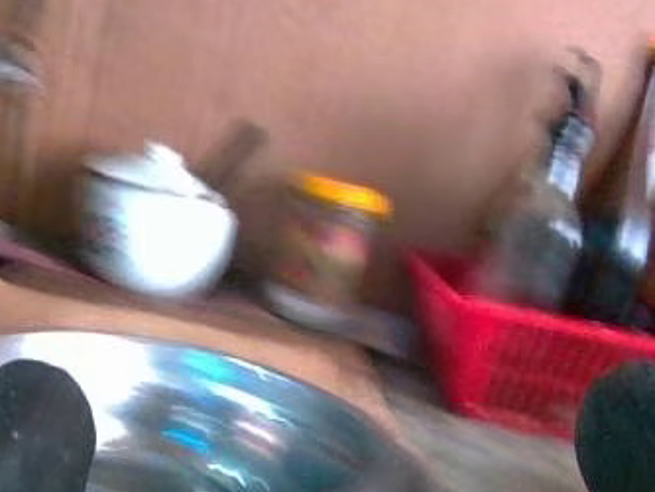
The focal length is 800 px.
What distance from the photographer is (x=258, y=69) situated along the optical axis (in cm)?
72.2

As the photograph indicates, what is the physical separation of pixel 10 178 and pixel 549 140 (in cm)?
46.9

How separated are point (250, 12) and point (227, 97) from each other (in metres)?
0.074

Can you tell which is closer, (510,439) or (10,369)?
(10,369)

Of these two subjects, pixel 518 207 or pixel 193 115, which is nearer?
pixel 518 207

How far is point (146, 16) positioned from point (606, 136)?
0.395 meters

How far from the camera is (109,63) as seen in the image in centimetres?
71.8

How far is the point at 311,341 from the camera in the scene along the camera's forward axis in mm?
612

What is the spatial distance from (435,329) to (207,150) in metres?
0.275

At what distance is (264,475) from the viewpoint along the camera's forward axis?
30.5cm

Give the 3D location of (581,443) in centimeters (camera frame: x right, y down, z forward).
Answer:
(3.3, 2.6, 10.4)

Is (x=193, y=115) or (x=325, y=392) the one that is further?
(x=193, y=115)

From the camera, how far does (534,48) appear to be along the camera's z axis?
0.726 meters

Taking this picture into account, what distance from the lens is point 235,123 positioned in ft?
2.393

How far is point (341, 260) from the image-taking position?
25.70 inches

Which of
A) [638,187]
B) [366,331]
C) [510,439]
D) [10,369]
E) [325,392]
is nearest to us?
[10,369]

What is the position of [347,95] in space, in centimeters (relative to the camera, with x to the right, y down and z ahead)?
(1.6, -13.1, 72.8)

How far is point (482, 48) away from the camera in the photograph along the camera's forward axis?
0.724m

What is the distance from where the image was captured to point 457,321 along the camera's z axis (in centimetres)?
53.4

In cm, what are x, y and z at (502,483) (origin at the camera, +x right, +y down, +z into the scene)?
(9.6, 13.1, 43.9)

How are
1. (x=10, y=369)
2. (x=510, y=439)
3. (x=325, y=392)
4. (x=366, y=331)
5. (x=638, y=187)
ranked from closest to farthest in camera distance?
(x=10, y=369) < (x=325, y=392) < (x=510, y=439) < (x=638, y=187) < (x=366, y=331)

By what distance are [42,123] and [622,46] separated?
20.26 inches

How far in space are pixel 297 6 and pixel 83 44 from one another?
19.1 cm
